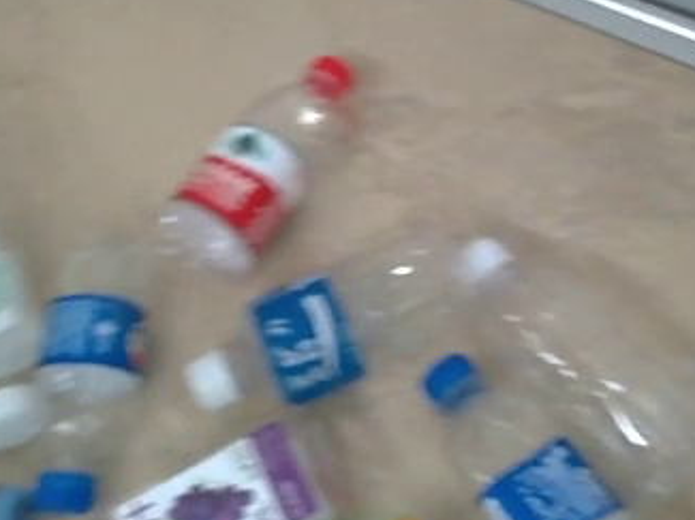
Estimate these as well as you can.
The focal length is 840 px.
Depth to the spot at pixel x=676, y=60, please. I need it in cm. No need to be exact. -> 56 centimetres
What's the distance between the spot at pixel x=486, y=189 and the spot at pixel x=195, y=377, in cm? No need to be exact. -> 22 centimetres
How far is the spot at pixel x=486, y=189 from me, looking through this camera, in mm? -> 539 millimetres
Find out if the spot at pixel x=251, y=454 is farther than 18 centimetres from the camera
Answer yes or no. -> Yes
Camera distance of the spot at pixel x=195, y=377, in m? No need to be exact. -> 0.46 metres
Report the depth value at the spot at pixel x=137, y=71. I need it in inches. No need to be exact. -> 25 inches
